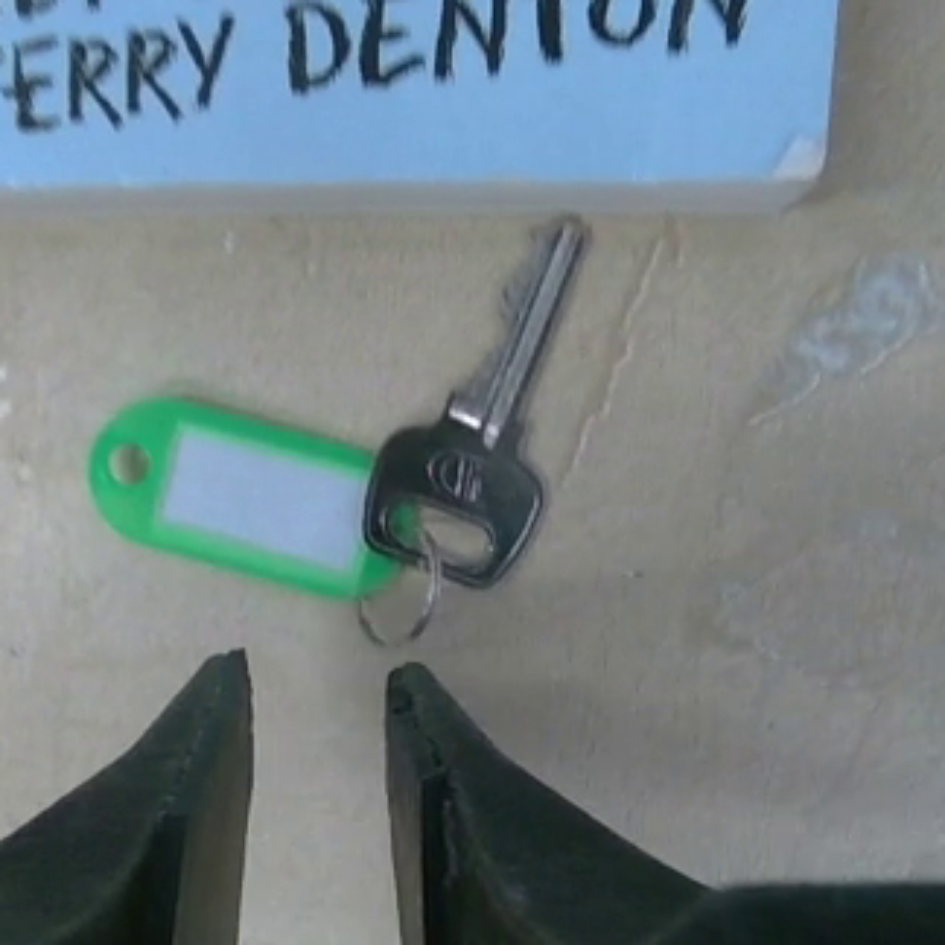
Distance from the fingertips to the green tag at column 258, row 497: 3.3 cm.
